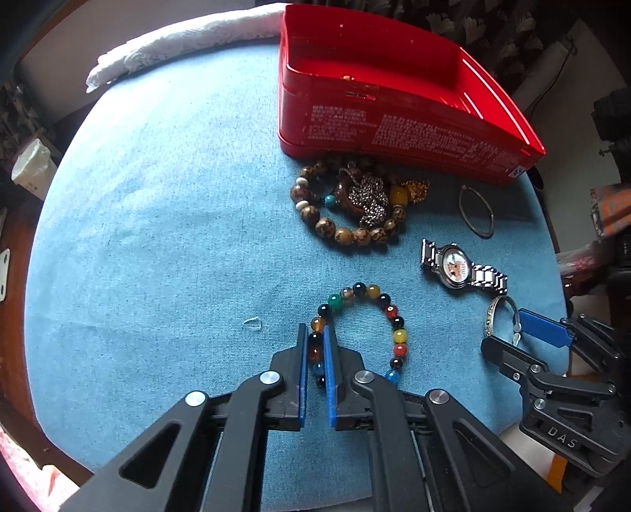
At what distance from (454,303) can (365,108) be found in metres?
0.135

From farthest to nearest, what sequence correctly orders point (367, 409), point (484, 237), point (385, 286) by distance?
point (484, 237) > point (385, 286) > point (367, 409)

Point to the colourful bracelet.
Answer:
(398, 335)

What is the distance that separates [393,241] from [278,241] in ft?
0.236

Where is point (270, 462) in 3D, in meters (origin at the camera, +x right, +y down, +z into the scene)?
(-0.025, 0.108, 0.100)

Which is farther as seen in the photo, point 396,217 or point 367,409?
point 396,217

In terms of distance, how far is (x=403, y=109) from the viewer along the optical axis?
0.113 meters

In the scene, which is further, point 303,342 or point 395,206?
point 395,206

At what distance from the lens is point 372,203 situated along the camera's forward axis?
13.9cm

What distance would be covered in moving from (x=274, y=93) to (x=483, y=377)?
288mm

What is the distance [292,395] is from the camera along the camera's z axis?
7.3 centimetres

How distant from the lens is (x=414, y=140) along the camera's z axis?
0.455ft

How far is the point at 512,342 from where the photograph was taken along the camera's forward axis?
0.459 feet

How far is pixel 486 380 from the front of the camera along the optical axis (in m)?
0.129

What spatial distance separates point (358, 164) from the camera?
15.2 cm

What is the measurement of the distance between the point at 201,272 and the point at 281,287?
0.154 ft

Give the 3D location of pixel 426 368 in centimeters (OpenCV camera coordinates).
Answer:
(6.7, 6.1, 12.7)

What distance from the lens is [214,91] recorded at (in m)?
0.169
